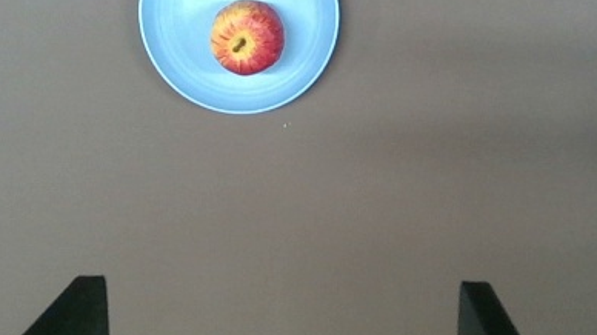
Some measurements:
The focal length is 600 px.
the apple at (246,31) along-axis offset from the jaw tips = 15.8 in
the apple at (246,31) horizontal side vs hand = left
